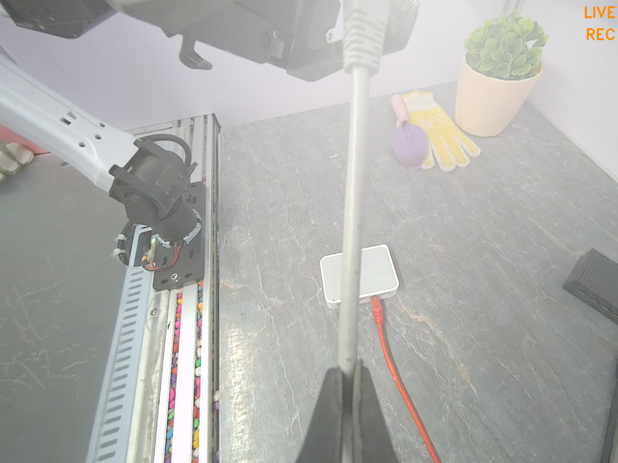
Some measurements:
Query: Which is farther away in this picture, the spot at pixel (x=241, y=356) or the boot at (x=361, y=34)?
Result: the spot at pixel (x=241, y=356)
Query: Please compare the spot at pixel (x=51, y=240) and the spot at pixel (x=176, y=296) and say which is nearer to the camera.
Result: the spot at pixel (x=176, y=296)
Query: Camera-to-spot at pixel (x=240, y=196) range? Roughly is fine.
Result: ~536 millimeters
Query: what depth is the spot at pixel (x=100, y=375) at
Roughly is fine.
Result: ~398 millimeters
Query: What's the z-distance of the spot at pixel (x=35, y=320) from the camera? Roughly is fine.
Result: ~456 millimeters
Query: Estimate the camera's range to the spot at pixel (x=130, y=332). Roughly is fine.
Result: ~424 millimeters
